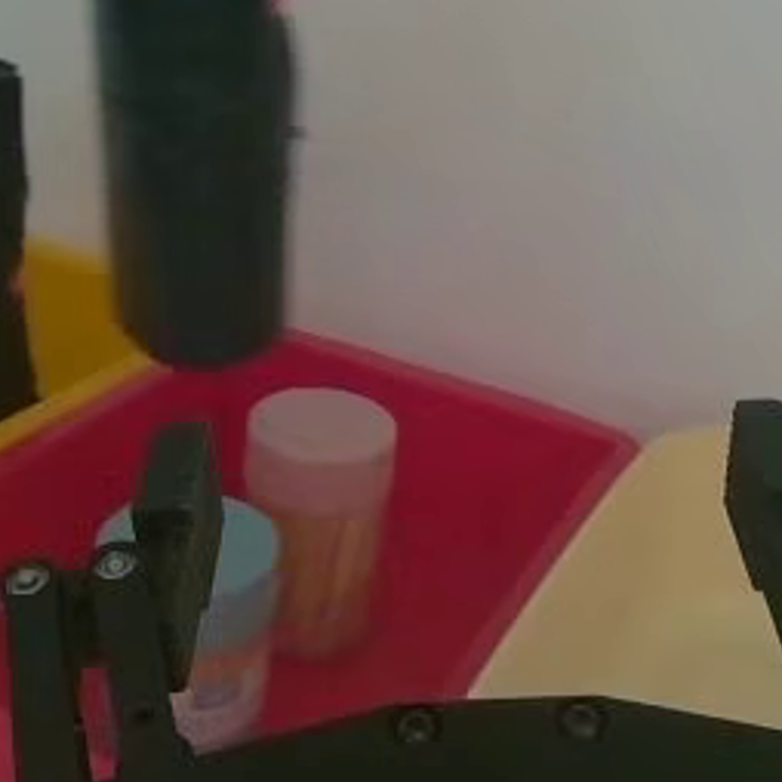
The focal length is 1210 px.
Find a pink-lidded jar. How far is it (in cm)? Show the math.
Position in the image: (318, 441)
Edges: (321, 389), (321, 657)
Size in the image = 657 − 389 = 268 px
Actual size ≈ 9.1 cm
Depth = focal length × actual size / size in the image = 1210 × 9.1 / 268 = 41.1 cm
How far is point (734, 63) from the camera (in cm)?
44.7
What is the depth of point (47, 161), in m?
0.604
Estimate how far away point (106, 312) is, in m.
0.542
